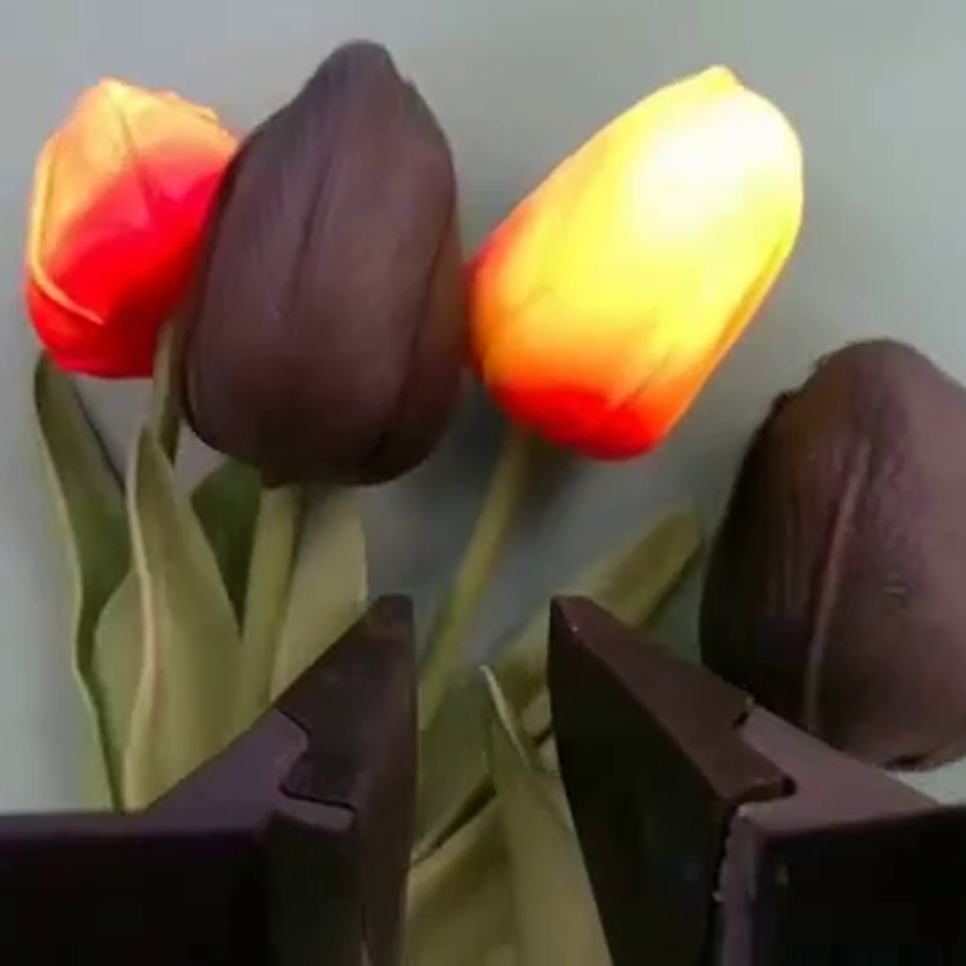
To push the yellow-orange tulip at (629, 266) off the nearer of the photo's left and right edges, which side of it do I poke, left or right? left
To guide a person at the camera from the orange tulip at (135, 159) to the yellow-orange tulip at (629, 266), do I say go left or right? right
